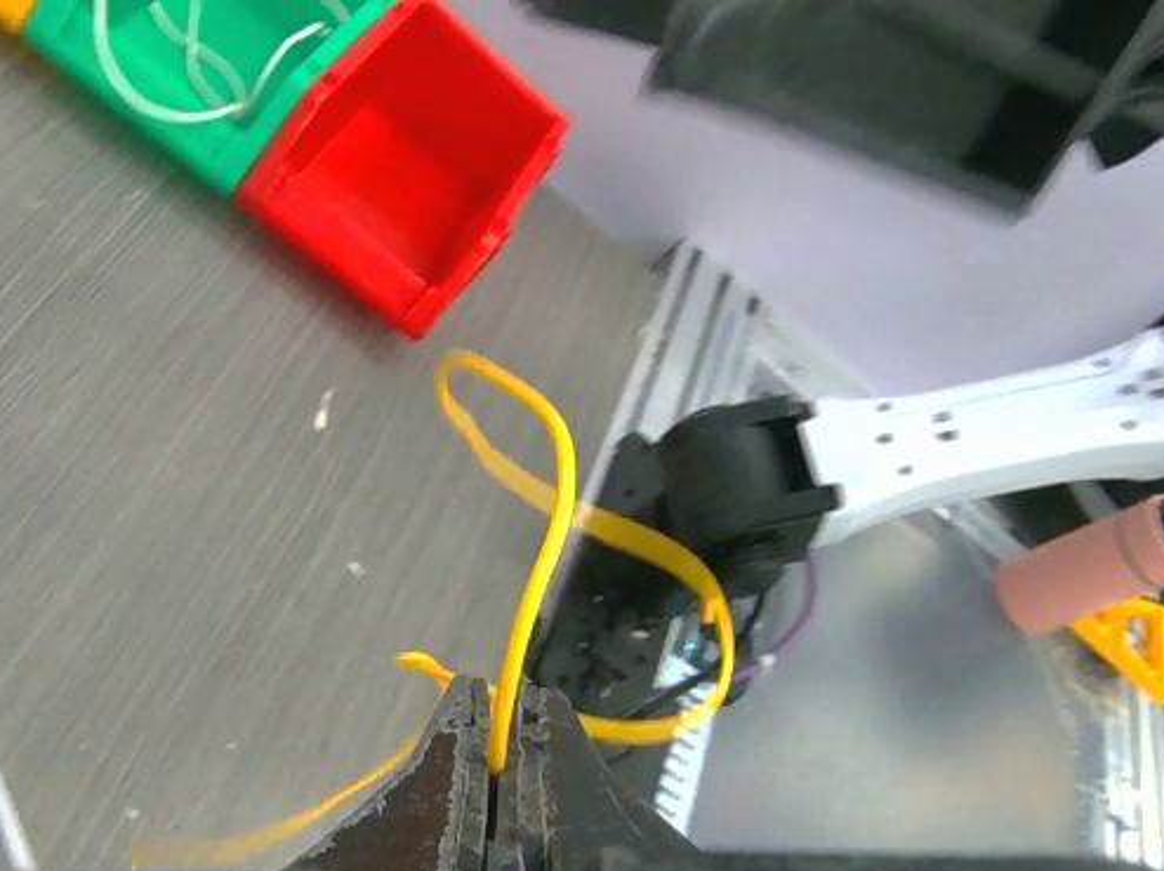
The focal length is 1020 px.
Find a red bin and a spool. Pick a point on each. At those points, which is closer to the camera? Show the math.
Red bin: at (406, 163), depth ≈ 63.6 cm
Spool: at (1134, 554), depth ≈ 73.3 cm
Compare the depths: 63.6 < 73.3
Closer to the camera: red bin
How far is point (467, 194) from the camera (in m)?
0.652
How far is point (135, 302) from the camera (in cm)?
49.8
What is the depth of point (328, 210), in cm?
53.0
